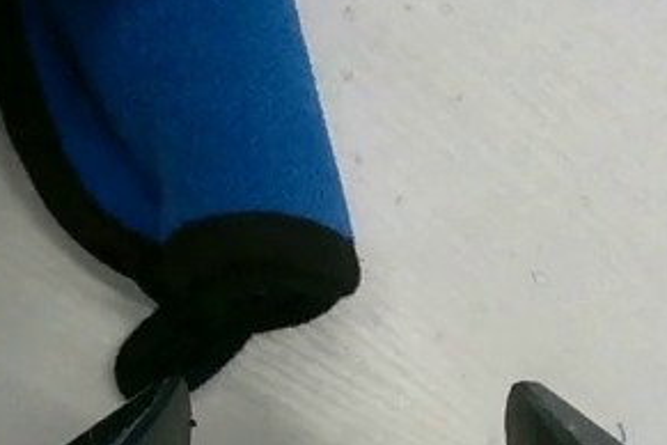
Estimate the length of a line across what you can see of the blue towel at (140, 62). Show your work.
Physical span ≈ 6.3 cm
Endpoints: (1, 103), (296, 18)
Span in pixels = sqrt((296 - 1)^2 + (103 - 18)^2) = 307 px
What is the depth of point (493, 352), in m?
0.223
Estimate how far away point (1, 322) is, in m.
0.182
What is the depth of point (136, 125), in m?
0.169
